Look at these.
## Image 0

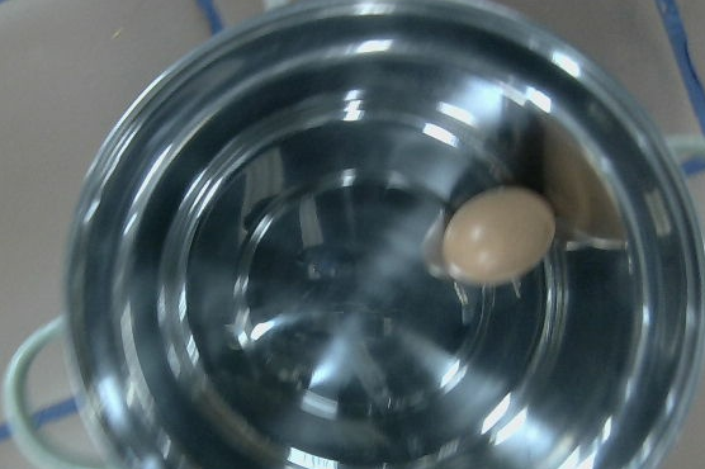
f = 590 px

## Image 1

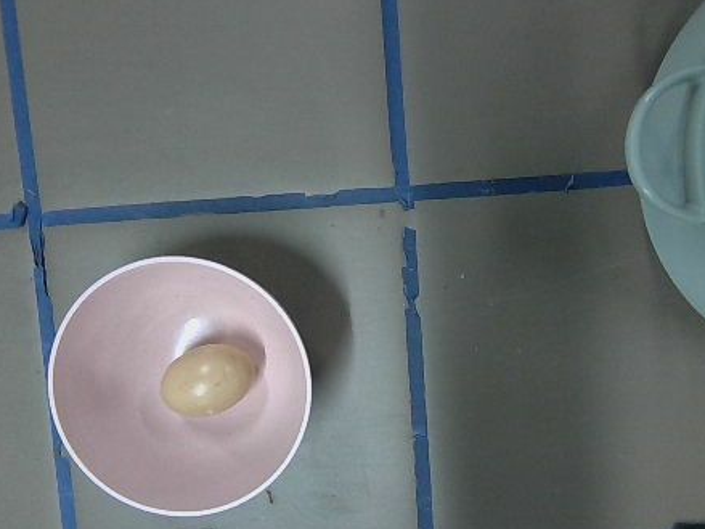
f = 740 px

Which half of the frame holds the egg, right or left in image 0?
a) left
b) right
b
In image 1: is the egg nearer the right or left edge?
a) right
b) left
b
